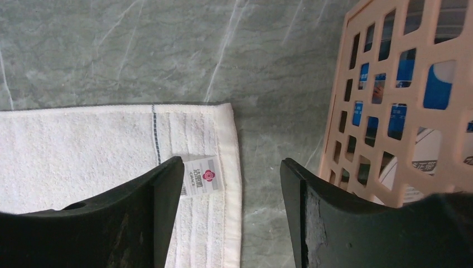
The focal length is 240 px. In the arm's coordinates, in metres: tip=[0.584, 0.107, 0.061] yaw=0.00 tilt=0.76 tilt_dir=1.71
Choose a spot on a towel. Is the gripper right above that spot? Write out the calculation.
Towel: at (76, 150)
Going straight down, the gripper lands at: (241, 148)
Gap right in the picture ≈ -0.150 m
Gap up in the picture ≈ -0.006 m
Picture right, in the arm's axes = (cos(yaw), sin(yaw)) = (cos(0.00), sin(0.00)) = (1.000, 0.000)
Picture up, in the arm's axes = (-sin(yaw), cos(yaw)) = (0.000, 1.000)
Move = gap right · picture right + gap up · picture up = -0.150 · (1.000, 0.000) + (-0.006) · (0.000, 1.000) = (-0.150, -0.006) m
Target = tip + move = (0.584, 0.107) + (-0.150, -0.006) = (0.434, 0.101) m
Length of the move = √((-0.150)² + (-0.006)²) = 0.150 m
Lined up (within 0.02 m)? 0.150 ≥ 0.02, so no
